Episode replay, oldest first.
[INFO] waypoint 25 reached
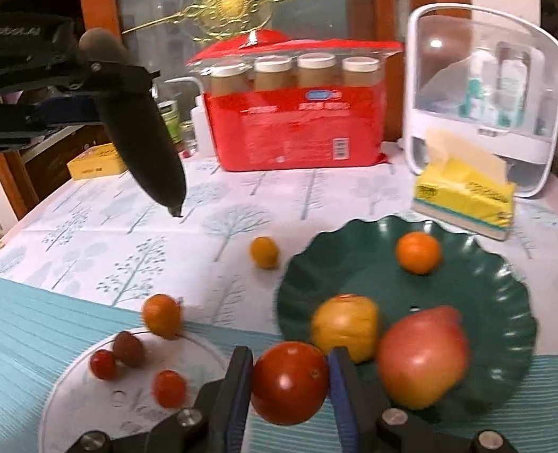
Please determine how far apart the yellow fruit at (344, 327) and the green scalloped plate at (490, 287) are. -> 17.6 centimeters
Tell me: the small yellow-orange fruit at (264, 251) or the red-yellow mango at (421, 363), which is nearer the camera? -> the red-yellow mango
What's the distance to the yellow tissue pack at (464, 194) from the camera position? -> 35.3 centimeters
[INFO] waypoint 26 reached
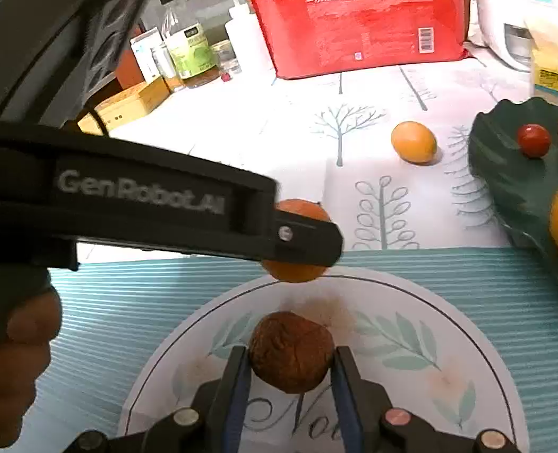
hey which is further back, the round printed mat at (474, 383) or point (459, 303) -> point (459, 303)
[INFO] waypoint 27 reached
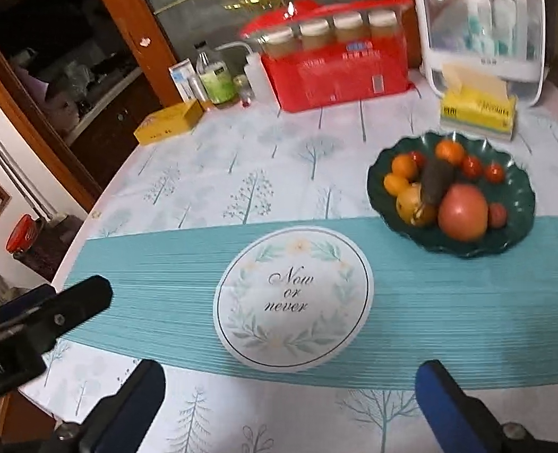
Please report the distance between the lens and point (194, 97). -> 87.1 centimeters
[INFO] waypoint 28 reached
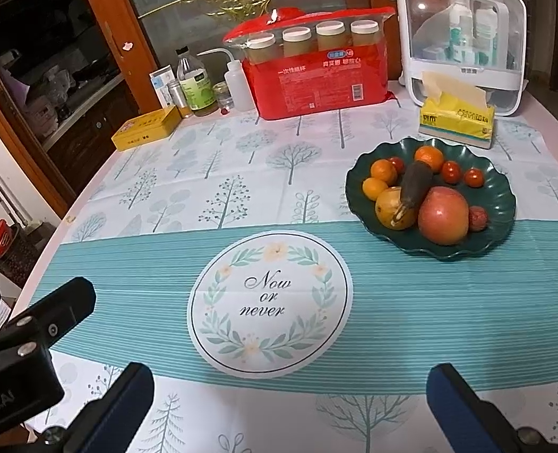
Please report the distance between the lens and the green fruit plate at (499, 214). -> 36.0 centimeters
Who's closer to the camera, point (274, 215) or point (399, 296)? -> point (399, 296)
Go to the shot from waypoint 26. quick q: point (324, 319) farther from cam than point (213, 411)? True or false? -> true
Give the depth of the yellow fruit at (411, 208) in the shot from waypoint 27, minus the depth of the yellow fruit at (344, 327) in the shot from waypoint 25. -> 15.2 centimeters
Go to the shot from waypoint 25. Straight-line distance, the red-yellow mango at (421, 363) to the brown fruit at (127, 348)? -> 22.9 centimeters
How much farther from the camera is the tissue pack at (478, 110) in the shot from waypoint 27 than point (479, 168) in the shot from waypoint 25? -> 8.3 centimeters
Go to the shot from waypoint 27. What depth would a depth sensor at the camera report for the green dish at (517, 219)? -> 33.5 centimeters
